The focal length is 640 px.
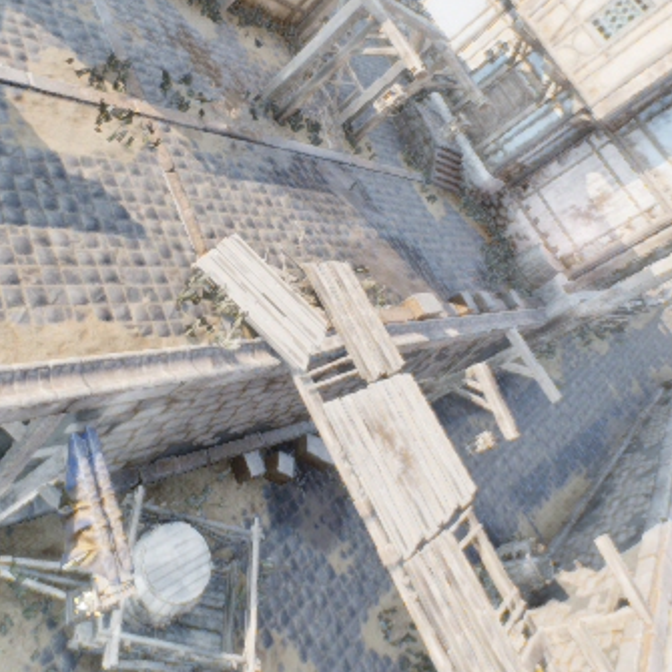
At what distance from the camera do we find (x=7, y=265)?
6312 mm

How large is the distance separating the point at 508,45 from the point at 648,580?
13256 millimetres

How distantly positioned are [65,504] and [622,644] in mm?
10445

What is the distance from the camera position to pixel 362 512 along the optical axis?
857 cm

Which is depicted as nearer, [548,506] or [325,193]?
[325,193]

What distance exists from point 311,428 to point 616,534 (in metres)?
8.60

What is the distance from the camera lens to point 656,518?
16695 mm

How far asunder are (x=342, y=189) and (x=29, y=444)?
822 centimetres

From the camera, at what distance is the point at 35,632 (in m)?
8.22

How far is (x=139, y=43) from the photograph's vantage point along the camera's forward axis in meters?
10.1

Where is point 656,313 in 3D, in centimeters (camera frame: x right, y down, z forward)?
(1420, -128, 3094)

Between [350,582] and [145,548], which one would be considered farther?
[350,582]

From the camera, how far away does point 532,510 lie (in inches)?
749

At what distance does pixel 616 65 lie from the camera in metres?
15.8

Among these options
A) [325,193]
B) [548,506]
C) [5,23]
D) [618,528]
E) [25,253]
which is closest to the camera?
[25,253]

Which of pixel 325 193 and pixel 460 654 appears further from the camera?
pixel 325 193

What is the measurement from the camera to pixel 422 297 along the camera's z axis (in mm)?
12270

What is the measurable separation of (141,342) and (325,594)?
22.9 ft

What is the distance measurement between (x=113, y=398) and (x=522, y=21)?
1591 cm

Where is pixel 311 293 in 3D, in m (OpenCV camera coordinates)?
(-0.42, -0.72, 10.34)

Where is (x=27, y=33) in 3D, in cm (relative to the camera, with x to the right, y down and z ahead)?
(-438, -427, 811)

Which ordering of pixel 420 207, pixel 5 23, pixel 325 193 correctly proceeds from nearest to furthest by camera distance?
1. pixel 5 23
2. pixel 325 193
3. pixel 420 207

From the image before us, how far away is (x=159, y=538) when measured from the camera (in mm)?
8134
